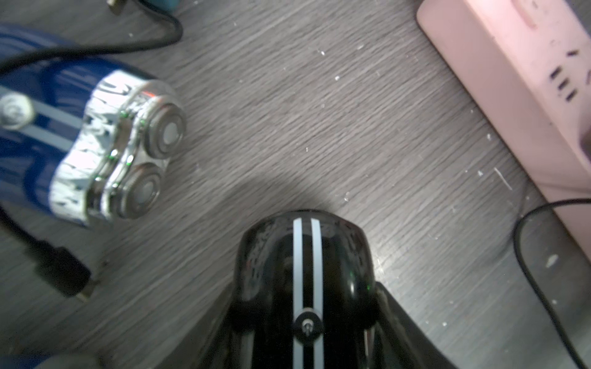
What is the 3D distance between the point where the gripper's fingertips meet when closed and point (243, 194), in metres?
0.05

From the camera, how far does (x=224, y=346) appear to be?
0.226 feet

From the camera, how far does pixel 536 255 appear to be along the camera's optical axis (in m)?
0.12

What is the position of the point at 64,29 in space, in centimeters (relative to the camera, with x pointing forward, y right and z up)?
(9.1, -10.4, 6.1)

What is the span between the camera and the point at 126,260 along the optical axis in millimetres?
91

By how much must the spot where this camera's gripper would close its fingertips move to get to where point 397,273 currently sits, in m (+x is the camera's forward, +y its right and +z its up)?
(0.015, 0.051, 0.003)

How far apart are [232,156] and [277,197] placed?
2.9cm

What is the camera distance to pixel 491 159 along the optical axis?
0.401ft

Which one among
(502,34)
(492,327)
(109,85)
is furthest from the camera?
(492,327)

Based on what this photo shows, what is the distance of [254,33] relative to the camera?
10.4cm

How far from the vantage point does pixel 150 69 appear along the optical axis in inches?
3.76

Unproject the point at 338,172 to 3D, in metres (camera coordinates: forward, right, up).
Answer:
(0.108, 0.020, 0.002)

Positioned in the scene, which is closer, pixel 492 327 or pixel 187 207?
pixel 187 207

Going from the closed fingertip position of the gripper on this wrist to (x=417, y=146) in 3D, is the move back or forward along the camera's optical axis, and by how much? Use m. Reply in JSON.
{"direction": "forward", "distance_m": 0.020}

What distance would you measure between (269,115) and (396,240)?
0.09m

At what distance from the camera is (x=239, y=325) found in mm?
68

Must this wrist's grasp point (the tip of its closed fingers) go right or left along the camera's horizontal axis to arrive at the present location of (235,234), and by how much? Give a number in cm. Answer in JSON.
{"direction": "left", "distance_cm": 3.1}

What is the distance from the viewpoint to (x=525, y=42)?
0.10 meters

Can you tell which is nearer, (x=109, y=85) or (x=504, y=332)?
(x=109, y=85)

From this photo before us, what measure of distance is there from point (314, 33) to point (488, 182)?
127mm

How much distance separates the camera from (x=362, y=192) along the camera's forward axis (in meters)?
0.11

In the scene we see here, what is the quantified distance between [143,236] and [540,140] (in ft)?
0.65

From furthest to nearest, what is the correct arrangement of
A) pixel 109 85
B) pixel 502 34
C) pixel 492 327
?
pixel 492 327
pixel 502 34
pixel 109 85

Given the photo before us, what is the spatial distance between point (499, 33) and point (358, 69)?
6.3cm

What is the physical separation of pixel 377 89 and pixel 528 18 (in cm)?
7.2

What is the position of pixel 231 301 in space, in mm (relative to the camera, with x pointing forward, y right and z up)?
(75, -25, -42)
